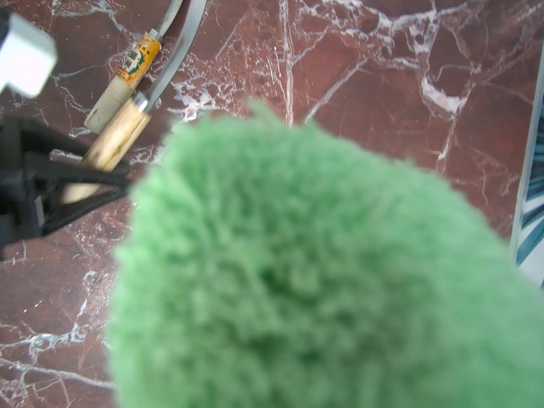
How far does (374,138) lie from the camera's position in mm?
310

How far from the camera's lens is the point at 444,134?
316mm

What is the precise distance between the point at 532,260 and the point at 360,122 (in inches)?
12.42

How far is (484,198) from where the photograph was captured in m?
0.322

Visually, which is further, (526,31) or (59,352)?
(526,31)

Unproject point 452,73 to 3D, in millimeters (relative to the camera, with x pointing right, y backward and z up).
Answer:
(243, -315, 165)

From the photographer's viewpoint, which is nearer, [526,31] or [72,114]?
[72,114]

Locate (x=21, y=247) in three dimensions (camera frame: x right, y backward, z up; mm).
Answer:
(-320, -282, -51)

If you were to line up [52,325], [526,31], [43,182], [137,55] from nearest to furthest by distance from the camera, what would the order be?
[43,182] < [137,55] < [52,325] < [526,31]

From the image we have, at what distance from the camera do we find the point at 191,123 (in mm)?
292

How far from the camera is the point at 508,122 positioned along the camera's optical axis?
322mm

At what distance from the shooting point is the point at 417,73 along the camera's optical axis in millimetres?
312

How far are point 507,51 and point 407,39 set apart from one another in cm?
14.1

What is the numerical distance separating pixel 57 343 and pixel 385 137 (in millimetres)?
497

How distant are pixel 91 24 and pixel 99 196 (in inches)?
9.13

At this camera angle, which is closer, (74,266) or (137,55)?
(137,55)

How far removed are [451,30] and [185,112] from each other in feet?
1.216

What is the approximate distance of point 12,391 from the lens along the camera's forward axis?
11.24 inches

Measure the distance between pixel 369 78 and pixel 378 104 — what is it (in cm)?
3.5

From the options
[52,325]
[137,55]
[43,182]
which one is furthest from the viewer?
[52,325]

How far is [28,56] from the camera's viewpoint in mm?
123

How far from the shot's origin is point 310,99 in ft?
0.993

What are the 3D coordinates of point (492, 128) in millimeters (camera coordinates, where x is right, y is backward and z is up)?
(300, -321, 97)
